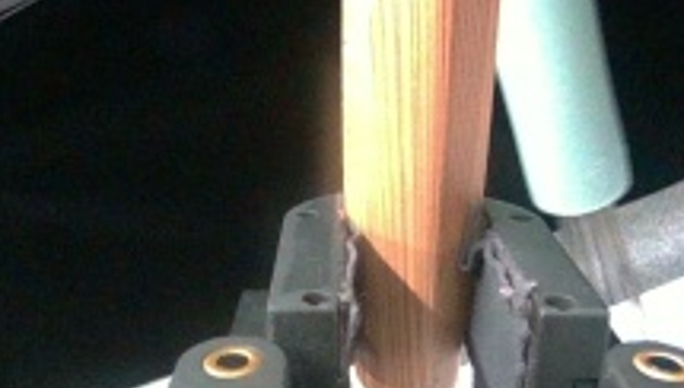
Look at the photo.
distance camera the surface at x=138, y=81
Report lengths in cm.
108.9

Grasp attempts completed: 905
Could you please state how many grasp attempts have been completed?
905 grasp attempts

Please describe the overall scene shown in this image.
A long piece of brown material with a visible grain stands upright between the two dark jaws of a gripper. A pale green, rounded object extends downward at the upper right, with a grey surface below it. Most of the background on the left is very dark.

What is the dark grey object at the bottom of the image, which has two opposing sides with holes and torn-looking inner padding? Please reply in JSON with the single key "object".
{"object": "gripper jaws"}

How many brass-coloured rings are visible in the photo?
There are two brass-coloured rings visible.

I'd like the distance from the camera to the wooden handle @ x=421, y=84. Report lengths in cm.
9.1

